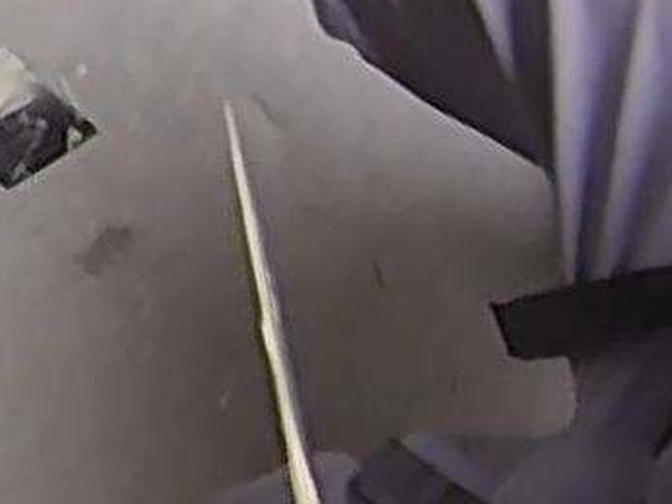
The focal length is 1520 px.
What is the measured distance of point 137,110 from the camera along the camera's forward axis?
104.5 cm

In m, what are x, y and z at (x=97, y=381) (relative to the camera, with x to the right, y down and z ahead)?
(-0.157, 0.085, 1.012)

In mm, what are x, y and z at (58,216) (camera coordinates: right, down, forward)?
(-188, -24, 1036)

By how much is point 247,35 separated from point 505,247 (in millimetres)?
232

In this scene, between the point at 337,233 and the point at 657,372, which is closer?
the point at 657,372

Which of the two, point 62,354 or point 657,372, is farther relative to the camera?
point 62,354

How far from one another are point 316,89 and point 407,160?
80 millimetres

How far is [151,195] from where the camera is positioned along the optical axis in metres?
1.038

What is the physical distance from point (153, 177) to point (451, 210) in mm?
204

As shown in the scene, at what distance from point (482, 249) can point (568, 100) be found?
0.350 meters

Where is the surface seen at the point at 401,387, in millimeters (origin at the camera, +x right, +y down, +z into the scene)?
(42, 86, 976)

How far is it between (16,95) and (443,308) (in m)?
0.328

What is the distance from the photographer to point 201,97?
1.043 m

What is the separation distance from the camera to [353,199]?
40.36 inches

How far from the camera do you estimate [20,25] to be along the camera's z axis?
1.060 m

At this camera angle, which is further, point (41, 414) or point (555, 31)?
point (41, 414)

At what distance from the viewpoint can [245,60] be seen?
3.455 ft

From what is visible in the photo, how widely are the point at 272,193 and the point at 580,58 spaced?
39.1cm

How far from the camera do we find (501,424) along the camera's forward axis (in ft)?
3.162

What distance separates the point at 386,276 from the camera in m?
1.006

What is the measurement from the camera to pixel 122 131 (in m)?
1.044
